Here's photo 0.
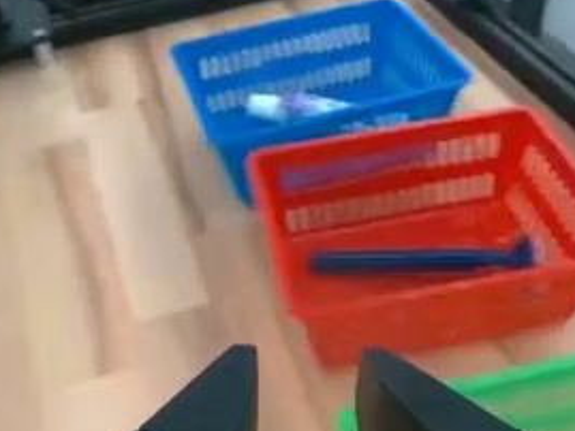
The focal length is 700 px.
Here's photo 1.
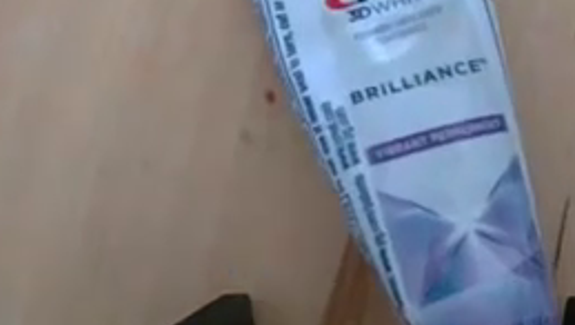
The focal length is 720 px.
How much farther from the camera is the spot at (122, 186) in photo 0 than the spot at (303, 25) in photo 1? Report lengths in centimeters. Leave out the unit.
33.1
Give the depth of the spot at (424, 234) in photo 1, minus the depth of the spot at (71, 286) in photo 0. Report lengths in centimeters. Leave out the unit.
-27.6
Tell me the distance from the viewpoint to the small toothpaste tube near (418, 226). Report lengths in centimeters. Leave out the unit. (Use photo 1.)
9.3
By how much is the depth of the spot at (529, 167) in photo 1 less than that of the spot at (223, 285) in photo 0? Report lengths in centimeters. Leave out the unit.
25.6
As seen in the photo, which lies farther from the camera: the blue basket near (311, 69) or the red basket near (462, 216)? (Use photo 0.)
blue basket
